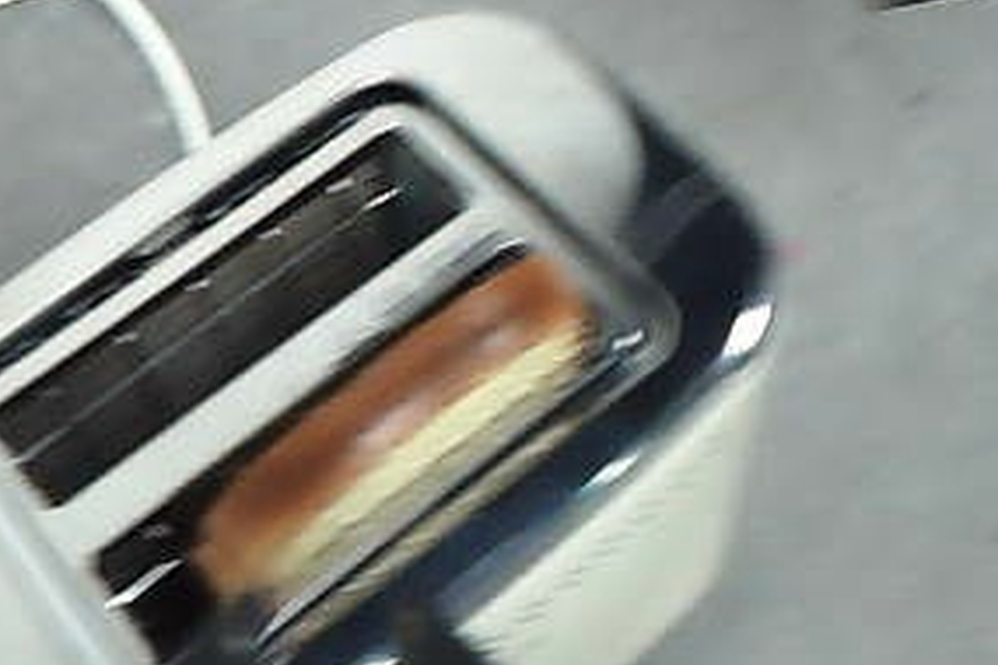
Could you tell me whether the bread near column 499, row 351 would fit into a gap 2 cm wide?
no
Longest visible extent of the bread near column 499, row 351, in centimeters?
11.4 cm
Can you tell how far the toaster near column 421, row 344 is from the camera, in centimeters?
38.4 cm
